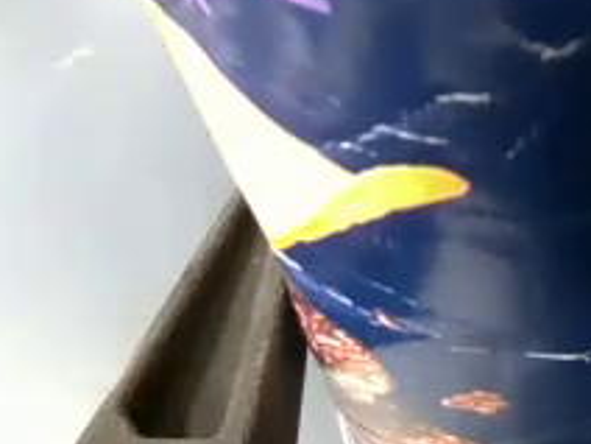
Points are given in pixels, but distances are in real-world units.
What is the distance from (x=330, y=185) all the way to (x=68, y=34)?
0.184 meters

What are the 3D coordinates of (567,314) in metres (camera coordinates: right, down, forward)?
(0.022, 0.007, 0.070)

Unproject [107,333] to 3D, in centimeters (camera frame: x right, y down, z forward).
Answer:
(-3.4, 2.1, 18.0)

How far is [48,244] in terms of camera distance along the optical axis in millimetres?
196

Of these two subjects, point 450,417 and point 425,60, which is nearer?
point 425,60

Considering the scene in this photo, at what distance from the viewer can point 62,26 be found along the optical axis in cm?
23.8

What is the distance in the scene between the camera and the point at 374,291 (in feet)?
0.246

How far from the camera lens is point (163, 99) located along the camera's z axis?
216mm

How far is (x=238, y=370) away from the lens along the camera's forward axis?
91 mm

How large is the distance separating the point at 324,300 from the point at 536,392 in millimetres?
21

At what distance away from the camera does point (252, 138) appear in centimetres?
6.9

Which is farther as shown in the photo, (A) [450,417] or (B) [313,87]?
(A) [450,417]

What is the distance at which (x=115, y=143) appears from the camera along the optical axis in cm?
21.0

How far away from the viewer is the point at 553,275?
0.066 meters

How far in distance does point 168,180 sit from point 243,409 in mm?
118

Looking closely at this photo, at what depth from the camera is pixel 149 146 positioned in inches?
8.17

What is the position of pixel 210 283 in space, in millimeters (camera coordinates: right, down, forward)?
(-9, 7, 102)

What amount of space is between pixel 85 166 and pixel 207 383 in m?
0.122
